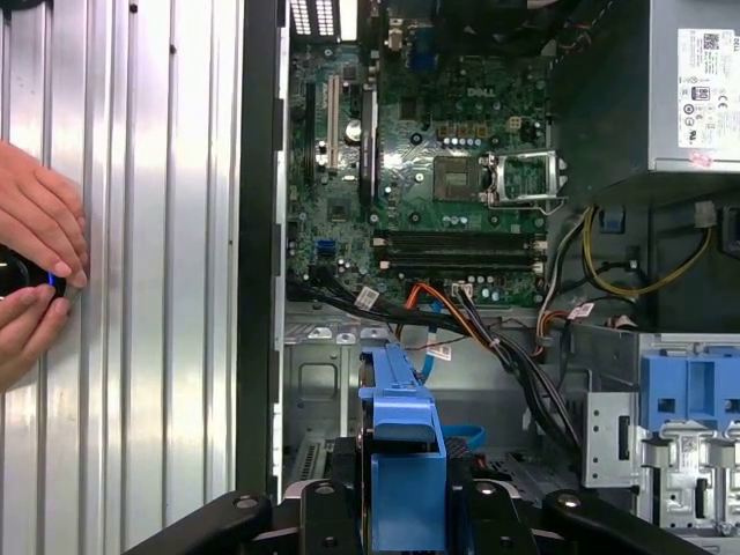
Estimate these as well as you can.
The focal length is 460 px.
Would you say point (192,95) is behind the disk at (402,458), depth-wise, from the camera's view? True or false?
true
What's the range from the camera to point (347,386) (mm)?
442 mm
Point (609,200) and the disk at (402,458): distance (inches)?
14.2 in
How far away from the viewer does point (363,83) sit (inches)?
16.9 in
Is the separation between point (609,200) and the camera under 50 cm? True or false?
true
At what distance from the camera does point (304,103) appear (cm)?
42.6 cm
